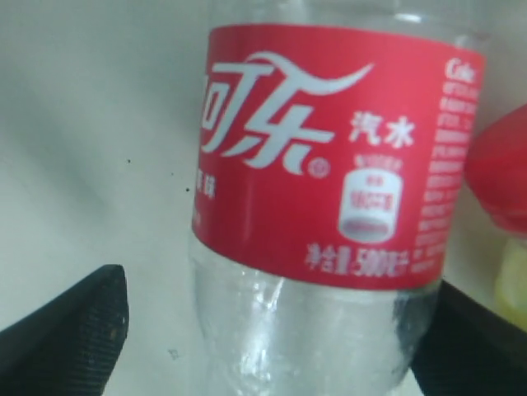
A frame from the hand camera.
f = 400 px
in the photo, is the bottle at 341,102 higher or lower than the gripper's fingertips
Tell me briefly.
In the photo, the bottle at 341,102 appears higher than the gripper's fingertips.
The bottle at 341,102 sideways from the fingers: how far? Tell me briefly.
To be in line with the bottle at 341,102, the fingertips should slide 1.4 cm right.
